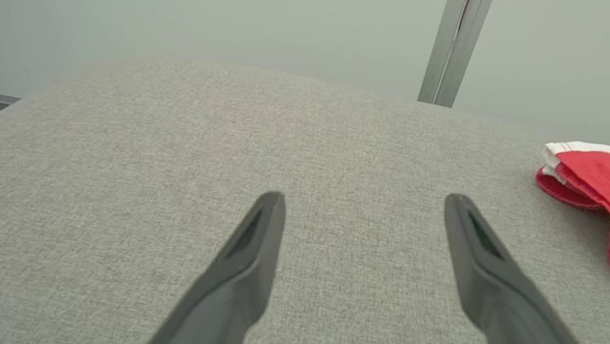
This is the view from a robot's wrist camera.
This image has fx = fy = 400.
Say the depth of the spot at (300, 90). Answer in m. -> 0.442 m.
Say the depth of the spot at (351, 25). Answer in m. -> 0.721 m.
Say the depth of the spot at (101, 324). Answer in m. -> 0.195 m.
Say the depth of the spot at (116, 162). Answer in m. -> 0.294 m.
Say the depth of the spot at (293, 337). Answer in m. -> 0.196 m.
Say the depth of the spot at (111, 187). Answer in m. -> 0.272 m.
